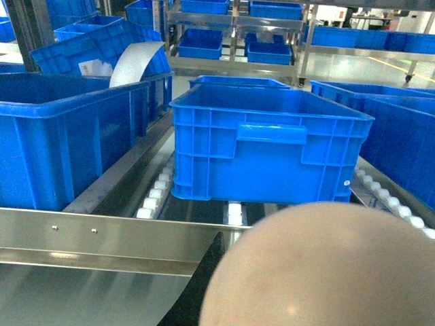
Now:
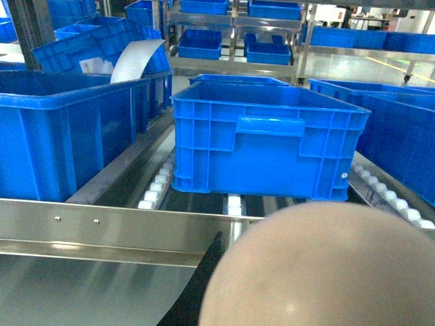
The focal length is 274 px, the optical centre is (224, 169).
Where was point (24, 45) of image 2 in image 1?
[22, 46]
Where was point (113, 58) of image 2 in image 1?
[112, 60]
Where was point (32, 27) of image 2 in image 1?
[31, 28]
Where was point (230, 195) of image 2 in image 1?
[231, 202]
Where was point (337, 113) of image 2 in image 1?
[340, 120]
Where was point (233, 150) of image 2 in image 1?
[234, 157]
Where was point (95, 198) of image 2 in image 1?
[93, 207]
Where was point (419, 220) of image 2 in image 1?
[423, 228]
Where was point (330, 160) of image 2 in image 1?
[333, 168]
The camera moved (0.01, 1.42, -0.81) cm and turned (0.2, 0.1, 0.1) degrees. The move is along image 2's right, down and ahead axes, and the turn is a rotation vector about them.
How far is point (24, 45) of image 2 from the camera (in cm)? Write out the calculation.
Match in image 1: (22, 46)
Lens distortion: small
Without the rotation = (22, 46) rotated by (-0.2, -0.1, -0.1) degrees = (21, 47)
Shift in x = 21 - 24 = -3 px, too small to triangulate
Estimated depth ~ 97.3 cm
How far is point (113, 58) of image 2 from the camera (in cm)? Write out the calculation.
Match in image 1: (112, 60)
Lens distortion: small
Without the rotation = (112, 60) rotated by (-0.2, -0.1, -0.1) degrees = (111, 61)
Shift in y = 61 - 58 = 3 px, too small to triangulate
Estimated depth ~ 88.4 cm
